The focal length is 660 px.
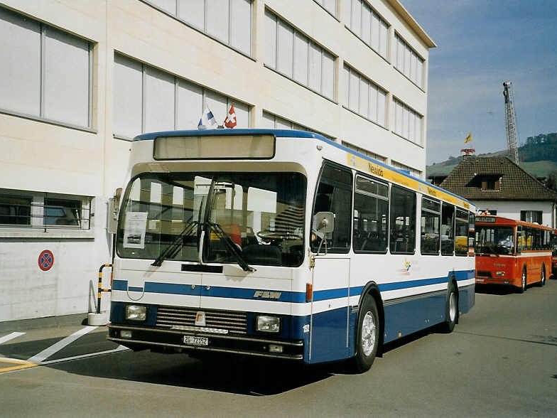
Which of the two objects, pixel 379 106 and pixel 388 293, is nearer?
pixel 388 293

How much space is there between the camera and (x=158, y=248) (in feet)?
24.7

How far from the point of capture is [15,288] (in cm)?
1277

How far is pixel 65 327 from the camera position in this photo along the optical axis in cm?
1317

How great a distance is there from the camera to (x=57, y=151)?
1450 cm

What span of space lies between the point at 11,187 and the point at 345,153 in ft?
26.4

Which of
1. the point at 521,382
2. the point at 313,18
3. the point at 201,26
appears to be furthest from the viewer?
the point at 313,18

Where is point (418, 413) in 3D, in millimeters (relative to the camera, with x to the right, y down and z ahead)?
(1406, 2057, 6640)

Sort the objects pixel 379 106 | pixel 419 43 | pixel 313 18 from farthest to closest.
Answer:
pixel 419 43, pixel 379 106, pixel 313 18

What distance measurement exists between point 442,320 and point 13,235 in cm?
854

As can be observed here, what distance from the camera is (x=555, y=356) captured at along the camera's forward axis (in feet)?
34.7

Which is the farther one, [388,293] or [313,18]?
[313,18]

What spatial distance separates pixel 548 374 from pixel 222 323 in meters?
4.81

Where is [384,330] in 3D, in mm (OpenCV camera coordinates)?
(1498, 1719, 9300)

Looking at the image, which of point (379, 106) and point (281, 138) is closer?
point (281, 138)

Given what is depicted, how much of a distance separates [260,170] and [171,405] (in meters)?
2.64

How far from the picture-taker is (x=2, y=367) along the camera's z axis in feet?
28.6

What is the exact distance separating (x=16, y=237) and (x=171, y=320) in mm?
6923

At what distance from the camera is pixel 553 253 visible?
36.9 metres

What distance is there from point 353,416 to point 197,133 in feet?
11.7

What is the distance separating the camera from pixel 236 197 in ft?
23.9

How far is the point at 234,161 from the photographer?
7.38 metres

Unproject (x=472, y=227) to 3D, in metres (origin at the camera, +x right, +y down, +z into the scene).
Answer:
(4.70, 0.46, 16.00)
